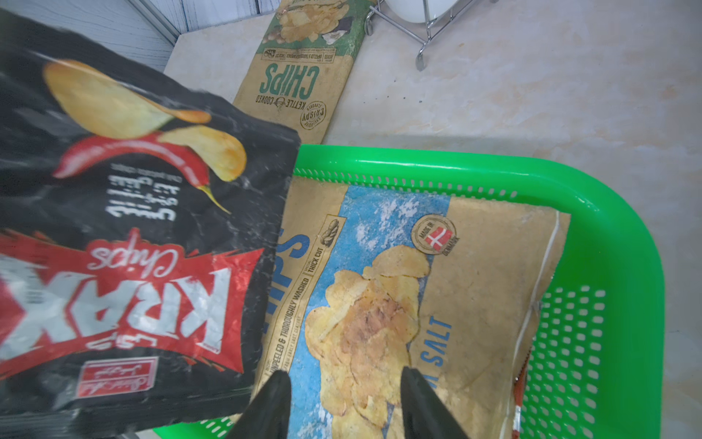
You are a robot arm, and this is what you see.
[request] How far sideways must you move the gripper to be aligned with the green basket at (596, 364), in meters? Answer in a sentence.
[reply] Compared with the fingertips, the green basket at (596, 364) sits off to the side by 0.14 meters to the right.
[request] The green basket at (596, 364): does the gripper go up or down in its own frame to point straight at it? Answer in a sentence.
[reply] In the gripper frame, pointing straight at the green basket at (596, 364) requires the gripper to move down.
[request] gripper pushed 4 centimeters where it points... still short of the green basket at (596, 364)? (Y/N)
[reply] N.
